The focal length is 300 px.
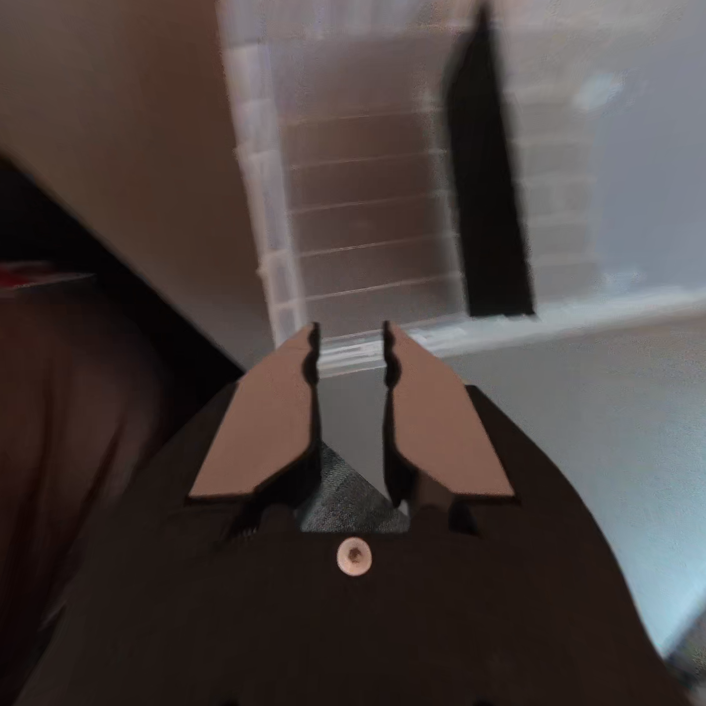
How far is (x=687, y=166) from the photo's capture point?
0.866 ft

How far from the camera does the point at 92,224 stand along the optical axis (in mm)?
221

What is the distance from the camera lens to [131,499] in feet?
0.202

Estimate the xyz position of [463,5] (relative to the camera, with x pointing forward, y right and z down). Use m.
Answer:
(0.245, 0.092, -0.288)

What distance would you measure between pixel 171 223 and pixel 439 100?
23.7 cm

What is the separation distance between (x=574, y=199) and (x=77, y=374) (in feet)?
1.542

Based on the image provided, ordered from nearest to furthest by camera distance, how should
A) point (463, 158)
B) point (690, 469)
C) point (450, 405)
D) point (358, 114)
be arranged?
point (450, 405), point (463, 158), point (358, 114), point (690, 469)

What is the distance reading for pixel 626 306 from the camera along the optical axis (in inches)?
10.20

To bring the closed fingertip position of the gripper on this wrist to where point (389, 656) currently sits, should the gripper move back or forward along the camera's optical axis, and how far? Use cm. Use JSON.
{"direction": "back", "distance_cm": 11.3}

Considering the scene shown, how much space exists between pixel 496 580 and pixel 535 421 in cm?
24.5

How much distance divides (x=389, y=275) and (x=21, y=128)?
0.953 ft

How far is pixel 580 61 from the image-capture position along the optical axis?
255mm

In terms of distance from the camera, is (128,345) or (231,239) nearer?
(231,239)

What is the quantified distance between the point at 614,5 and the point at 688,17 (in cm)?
7.2

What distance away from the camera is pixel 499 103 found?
0.577ft

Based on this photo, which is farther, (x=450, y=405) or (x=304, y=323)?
(x=304, y=323)

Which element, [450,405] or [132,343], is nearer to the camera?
[450,405]

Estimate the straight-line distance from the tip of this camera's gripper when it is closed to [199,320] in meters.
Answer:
0.140

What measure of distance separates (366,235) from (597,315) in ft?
0.692

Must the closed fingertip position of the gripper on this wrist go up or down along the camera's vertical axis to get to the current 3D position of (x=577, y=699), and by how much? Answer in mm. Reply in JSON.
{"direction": "down", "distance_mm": 57}

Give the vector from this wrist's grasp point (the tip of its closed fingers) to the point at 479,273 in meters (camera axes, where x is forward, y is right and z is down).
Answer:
(0.063, 0.093, -0.044)

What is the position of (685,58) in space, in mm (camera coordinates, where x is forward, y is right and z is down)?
(263, 295, -261)

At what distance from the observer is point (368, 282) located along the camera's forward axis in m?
0.240

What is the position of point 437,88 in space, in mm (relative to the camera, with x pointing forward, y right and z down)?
(244, 69, -218)

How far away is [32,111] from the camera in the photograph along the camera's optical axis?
0.217m

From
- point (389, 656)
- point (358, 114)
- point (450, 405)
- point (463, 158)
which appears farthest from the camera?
point (358, 114)

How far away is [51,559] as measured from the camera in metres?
0.239
